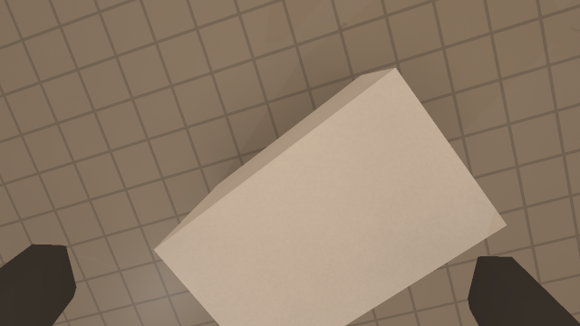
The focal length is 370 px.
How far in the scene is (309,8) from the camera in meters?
0.149

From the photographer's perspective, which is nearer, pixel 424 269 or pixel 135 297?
pixel 424 269

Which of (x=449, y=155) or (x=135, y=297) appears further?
(x=135, y=297)

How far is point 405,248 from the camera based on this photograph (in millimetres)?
95

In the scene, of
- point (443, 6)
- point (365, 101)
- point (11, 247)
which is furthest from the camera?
point (11, 247)

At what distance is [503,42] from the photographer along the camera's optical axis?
14.6cm

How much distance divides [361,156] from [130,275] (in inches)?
5.59

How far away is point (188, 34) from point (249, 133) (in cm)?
4.8

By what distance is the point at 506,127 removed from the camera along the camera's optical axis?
0.153 metres

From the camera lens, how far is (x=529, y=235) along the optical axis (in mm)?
162

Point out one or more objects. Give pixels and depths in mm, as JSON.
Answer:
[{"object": "block", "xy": [332, 215], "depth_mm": 94}]

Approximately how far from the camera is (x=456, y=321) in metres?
0.172

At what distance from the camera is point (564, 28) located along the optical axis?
144 mm

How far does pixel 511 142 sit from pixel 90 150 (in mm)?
184

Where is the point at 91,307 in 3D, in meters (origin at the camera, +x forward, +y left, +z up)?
(0.185, 0.100, -0.072)

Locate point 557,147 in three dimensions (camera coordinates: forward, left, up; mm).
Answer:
(153, -111, 7)

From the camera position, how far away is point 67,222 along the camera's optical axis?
0.176 meters

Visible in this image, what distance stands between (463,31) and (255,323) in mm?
132
